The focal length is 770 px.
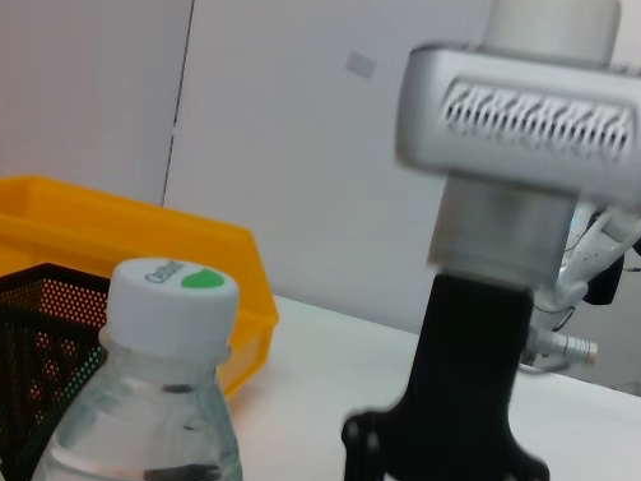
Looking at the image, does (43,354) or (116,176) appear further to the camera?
(116,176)

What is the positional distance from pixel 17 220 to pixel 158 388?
11.76 inches

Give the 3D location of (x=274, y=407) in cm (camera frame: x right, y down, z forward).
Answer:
(-3.2, 11.7, 54.0)

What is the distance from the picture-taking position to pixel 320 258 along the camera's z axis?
826 mm

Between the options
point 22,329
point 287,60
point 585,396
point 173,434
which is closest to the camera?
point 173,434

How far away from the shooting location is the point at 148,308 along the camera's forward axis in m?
0.178

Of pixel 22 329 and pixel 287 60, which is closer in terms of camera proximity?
pixel 22 329

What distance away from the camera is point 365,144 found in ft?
2.623

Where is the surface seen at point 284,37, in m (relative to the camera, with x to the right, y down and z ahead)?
(-0.037, -0.208, 0.805)

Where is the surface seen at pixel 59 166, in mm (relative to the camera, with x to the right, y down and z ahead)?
(-222, -63, 664)

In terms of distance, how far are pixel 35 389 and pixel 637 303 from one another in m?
1.974

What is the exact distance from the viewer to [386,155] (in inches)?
31.30

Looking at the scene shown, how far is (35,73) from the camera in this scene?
23.82 inches

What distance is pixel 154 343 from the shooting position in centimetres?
18.0

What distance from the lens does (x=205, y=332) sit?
0.183 m

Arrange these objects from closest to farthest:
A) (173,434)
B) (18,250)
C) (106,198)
(173,434)
(18,250)
(106,198)

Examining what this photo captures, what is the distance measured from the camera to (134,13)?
2.374ft

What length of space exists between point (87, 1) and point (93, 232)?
211 millimetres

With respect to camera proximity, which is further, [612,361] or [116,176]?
[612,361]

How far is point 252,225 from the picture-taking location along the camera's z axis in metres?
0.840

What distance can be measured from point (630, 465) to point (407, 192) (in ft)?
1.118

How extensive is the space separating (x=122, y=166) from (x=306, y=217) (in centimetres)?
19.4

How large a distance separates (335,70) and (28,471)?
1.785 feet
